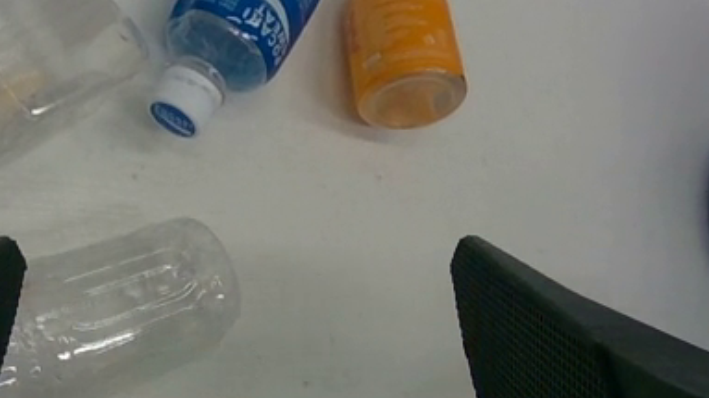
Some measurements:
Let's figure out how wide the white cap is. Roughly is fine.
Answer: 3 centimeters
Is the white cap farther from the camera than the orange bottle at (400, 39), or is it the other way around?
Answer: the orange bottle
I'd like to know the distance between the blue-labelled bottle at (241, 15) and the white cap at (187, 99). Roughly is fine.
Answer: 5 centimeters
